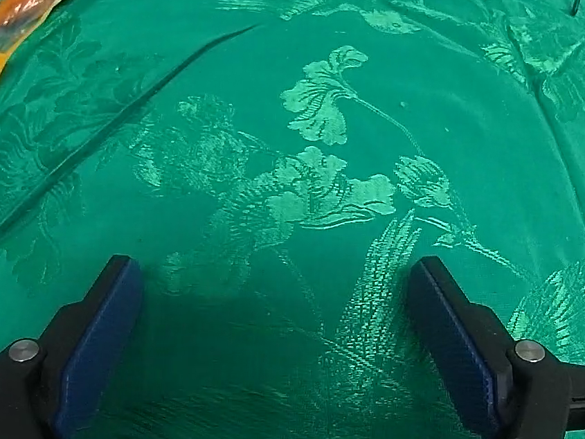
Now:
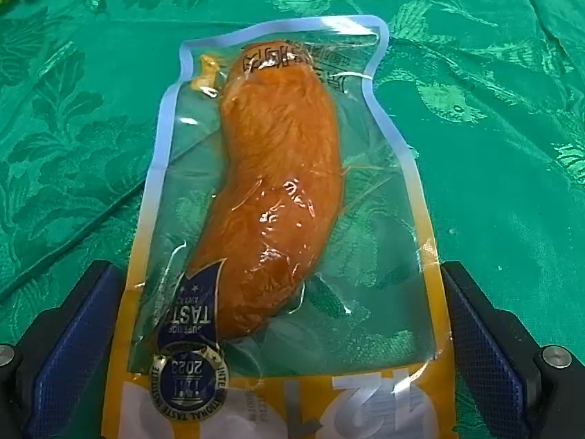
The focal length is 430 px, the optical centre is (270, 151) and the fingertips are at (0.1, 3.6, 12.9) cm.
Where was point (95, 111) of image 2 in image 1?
[96, 53]
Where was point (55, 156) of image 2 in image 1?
[67, 91]
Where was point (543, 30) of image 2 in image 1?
out of view
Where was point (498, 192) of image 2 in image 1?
[437, 79]
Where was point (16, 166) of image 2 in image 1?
[33, 104]
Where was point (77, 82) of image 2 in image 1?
[76, 37]
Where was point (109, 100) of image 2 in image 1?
[106, 44]
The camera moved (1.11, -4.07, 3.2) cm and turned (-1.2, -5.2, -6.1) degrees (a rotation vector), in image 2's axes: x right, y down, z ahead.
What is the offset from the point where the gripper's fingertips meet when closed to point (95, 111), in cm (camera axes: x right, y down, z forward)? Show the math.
Match in image 1: (96, 53)
Lens distortion: too large to triangulate
Estimated depth: about 16.1 cm
Right of the camera: about -7.0 cm
Down from the camera: about -1.6 cm
From the fingertips = (right, down, depth) - fingertips = (-7.0, -1.6, 16.1) - (0.1, 3.6, 12.9) = (-7.1, -5.2, 3.2) cm
Between the fingers? no
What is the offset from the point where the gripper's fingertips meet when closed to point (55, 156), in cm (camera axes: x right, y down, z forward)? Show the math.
Match in image 1: (67, 91)
Lens distortion: too large to triangulate
Estimated depth: about 14.8 cm
Right of the camera: about -8.1 cm
Down from the camera: about 0.2 cm
From the fingertips = (right, down, depth) - fingertips = (-8.1, 0.2, 14.8) - (0.1, 3.6, 12.9) = (-8.2, -3.4, 1.9) cm
Between the fingers? no
